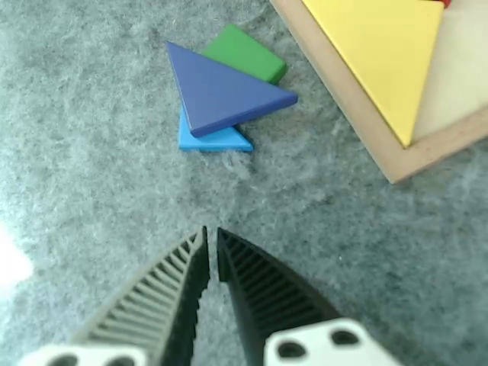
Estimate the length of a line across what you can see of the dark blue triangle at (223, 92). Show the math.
True size ≈ 2.9 cm
Edges: (206, 134), (233, 69)
Apparent size = √((233 − 206)² + (134 − 69)²) = 70 px
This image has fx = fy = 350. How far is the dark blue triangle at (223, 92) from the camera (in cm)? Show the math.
Depth = focal length × true size ÷ apparent size = 350 × 2.9 ÷ 70 = 14.5 cm
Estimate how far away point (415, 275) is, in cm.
13.6
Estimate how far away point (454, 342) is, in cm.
13.1
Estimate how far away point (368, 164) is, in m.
0.145
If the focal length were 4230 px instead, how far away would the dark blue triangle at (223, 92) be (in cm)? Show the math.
Depth = focal length × true size ÷ apparent size = 4230 × 2.9 ÷ 70 = 175.2 cm
